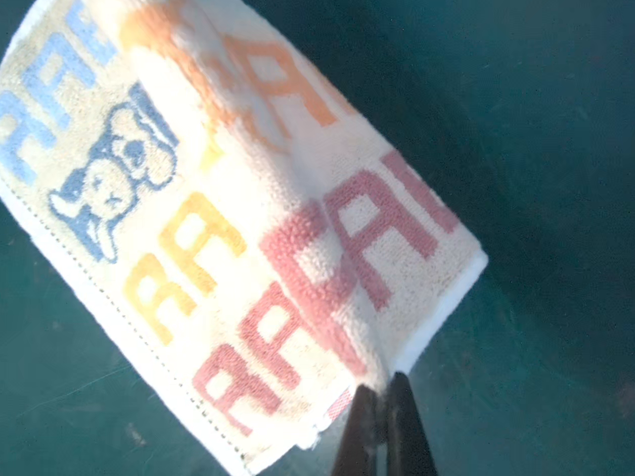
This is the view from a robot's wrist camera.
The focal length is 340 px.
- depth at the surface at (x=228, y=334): 7 inches
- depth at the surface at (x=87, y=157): 8 inches
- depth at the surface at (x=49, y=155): 8 inches
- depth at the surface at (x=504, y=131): 6 inches
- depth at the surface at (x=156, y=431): 9 inches
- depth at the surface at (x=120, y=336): 8 inches
